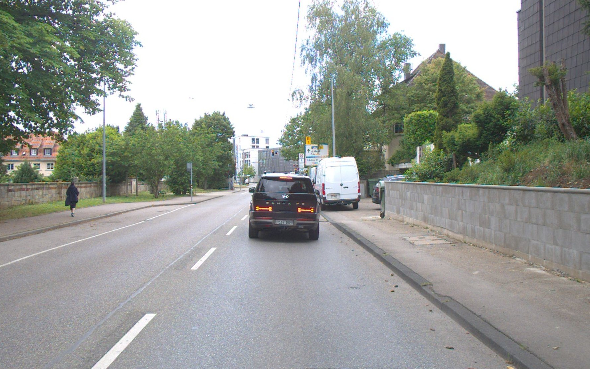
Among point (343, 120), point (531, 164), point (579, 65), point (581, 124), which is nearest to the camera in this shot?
point (531, 164)

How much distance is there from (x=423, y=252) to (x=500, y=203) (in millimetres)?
1698

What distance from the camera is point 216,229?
16531 millimetres

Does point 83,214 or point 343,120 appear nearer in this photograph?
point 83,214

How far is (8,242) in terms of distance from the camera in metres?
15.6

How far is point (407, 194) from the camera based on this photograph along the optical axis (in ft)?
57.4

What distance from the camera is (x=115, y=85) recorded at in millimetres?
25604

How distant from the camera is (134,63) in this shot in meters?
26.9

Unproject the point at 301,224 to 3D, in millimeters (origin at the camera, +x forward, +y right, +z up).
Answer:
(13273, 163, -944)

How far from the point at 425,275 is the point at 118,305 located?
14.8 ft

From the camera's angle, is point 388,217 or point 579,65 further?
point 388,217

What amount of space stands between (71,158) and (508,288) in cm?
5011

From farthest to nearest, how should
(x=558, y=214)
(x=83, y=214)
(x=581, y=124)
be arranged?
(x=83, y=214), (x=581, y=124), (x=558, y=214)

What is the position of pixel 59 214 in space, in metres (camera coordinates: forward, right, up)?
(26.05, -11.43, -1.41)

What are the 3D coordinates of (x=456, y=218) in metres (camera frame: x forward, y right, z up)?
(12.62, 3.79, -0.76)

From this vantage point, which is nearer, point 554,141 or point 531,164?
point 531,164

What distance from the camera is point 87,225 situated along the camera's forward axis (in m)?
21.4

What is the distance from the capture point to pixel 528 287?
715cm

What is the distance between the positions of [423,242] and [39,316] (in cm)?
821

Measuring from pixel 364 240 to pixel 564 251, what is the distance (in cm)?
576

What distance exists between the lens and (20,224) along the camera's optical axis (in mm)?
20704

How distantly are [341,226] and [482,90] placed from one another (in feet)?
99.3

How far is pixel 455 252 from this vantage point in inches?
411
